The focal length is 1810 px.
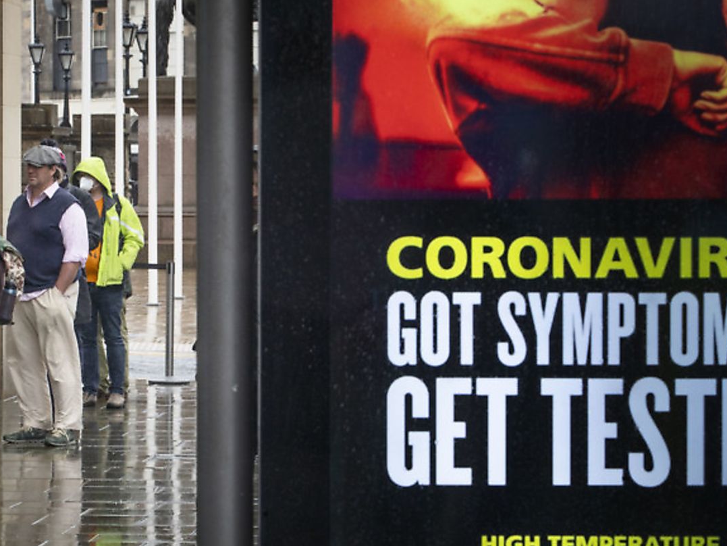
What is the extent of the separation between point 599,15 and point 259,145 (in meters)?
0.62

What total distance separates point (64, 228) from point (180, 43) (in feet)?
58.5

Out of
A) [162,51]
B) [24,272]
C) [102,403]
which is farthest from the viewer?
[162,51]

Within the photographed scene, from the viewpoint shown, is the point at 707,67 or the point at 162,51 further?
the point at 162,51

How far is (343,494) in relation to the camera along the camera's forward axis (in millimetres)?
3113

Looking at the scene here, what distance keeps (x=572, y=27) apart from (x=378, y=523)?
913mm

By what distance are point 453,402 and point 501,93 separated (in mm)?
536

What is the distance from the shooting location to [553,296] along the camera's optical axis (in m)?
3.10

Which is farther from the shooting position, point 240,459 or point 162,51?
point 162,51

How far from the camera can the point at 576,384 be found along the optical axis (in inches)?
122

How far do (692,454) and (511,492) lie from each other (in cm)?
31

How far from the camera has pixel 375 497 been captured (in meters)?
3.12

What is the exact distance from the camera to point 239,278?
311 cm

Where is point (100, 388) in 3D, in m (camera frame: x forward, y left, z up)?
(15.11, 2.21, -0.97)

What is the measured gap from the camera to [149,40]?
3096cm

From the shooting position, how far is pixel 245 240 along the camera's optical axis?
10.2 ft

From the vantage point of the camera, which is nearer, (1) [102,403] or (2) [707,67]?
(2) [707,67]

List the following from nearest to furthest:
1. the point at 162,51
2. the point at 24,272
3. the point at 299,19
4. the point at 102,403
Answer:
the point at 299,19 < the point at 24,272 < the point at 102,403 < the point at 162,51

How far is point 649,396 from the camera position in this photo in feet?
10.2

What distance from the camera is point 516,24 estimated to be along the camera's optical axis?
10.2ft

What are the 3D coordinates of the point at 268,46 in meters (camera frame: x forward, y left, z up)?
(3.09, 0.16, 0.39)

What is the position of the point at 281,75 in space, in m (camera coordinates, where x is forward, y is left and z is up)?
(3.08, 0.14, 0.34)

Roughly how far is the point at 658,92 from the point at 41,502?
713 cm
